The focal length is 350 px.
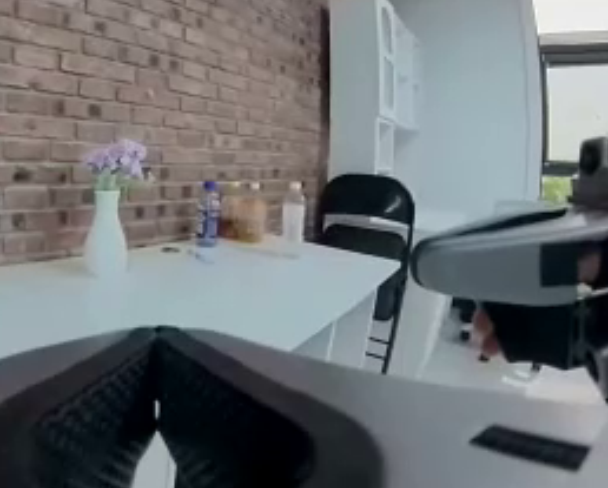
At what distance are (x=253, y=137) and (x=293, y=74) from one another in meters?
0.44

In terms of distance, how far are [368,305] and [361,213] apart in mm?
645

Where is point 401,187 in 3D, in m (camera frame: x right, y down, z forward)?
(0.435, -0.236, 1.650)

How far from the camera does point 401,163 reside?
262.3 cm

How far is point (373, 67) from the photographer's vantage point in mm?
1678

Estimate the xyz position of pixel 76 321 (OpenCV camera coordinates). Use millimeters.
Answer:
(-369, 153, 530)

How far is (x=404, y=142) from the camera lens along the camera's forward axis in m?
2.61

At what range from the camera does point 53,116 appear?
660mm

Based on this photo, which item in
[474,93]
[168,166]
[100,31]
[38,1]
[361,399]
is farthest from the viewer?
[474,93]

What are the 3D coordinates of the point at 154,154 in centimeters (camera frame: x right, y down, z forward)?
(-43.3, -26.0, 96.9)

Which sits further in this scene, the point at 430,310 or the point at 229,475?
the point at 430,310

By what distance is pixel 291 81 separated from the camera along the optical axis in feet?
5.14

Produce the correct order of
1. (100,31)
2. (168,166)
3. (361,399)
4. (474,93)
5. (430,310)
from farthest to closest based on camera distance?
(474,93)
(430,310)
(168,166)
(100,31)
(361,399)

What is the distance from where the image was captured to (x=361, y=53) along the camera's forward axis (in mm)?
1684

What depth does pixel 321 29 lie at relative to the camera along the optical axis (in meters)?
1.77

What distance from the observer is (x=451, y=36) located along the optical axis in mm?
2604

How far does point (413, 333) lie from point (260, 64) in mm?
1380

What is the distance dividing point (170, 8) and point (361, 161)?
116.0cm

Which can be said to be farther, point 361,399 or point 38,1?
point 38,1

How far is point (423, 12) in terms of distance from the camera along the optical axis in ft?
8.62

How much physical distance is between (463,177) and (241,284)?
2373 millimetres

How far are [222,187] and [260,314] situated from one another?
25.87 inches

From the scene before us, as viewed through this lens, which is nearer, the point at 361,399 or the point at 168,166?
the point at 361,399
